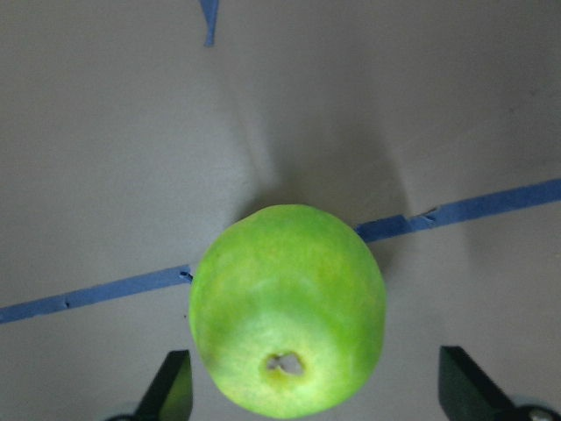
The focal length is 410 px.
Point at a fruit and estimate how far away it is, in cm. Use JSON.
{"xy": [287, 306], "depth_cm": 13.4}
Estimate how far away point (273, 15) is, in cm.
16.5
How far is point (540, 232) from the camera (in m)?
0.175
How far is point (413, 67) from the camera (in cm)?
16.2
